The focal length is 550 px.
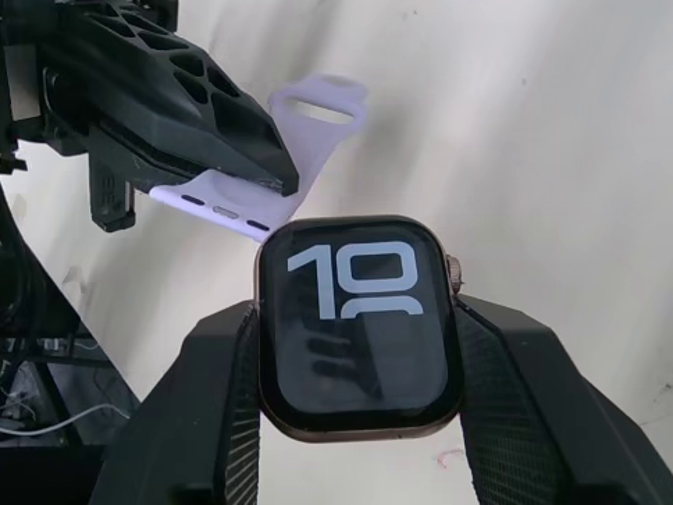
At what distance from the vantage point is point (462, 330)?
94mm

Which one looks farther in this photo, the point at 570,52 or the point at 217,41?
the point at 217,41

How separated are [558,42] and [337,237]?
0.119m

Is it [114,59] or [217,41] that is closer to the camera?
[114,59]

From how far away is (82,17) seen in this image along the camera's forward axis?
11.6 centimetres

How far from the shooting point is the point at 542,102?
6.87 inches

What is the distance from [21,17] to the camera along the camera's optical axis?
0.366 ft

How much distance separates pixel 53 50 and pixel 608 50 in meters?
0.151

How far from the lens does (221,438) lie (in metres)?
0.062

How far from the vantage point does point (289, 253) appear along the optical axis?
3.91 inches

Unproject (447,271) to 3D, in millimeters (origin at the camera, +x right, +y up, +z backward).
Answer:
(20, -4, -100)

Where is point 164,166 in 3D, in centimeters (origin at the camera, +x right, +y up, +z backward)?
(-3.8, 1.9, -11.8)

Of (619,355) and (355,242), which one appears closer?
(355,242)

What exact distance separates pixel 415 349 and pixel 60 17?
10.5 cm

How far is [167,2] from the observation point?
15.1cm

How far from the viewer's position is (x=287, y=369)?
3.57 inches

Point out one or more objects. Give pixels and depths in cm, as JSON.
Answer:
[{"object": "short pale lavender-white silicone strap", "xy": [228, 199], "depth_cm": 12.3}]
